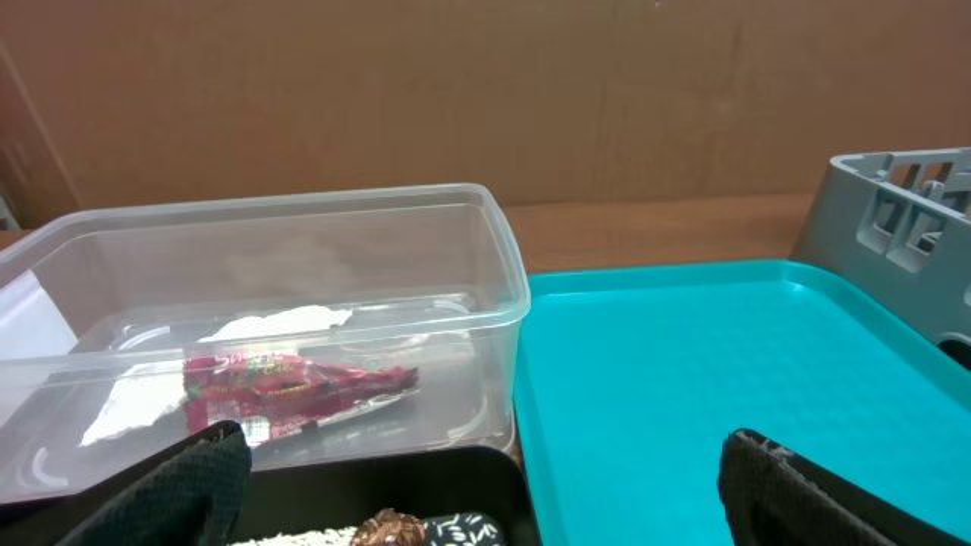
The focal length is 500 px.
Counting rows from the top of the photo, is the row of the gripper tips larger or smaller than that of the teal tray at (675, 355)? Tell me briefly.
The row number is larger for the gripper tips.
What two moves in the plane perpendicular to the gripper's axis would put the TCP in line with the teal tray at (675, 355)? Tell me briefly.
Shift 13.9 centimetres to the right and 14.0 centimetres down.
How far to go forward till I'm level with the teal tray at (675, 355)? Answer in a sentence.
The teal tray at (675, 355) lies ahead of the gripper tips, along the gripper axis, by 22.7 centimetres.
